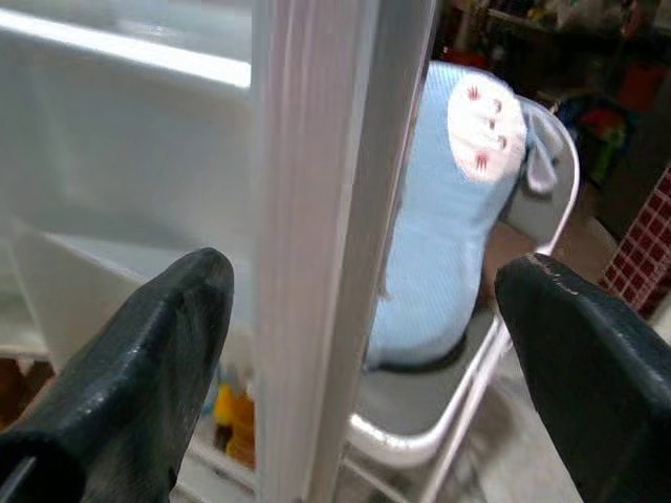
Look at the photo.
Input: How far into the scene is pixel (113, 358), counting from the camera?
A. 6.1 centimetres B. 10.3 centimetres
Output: A.
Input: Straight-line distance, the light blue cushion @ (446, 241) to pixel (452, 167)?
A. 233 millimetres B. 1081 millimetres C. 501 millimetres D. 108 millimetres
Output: D.
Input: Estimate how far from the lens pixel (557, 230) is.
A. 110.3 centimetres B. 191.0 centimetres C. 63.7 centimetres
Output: C.
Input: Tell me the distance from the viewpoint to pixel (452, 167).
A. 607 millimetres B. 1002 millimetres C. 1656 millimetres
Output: A.
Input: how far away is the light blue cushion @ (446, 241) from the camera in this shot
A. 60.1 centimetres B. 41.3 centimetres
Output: A.
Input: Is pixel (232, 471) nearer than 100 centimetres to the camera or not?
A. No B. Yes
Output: B.
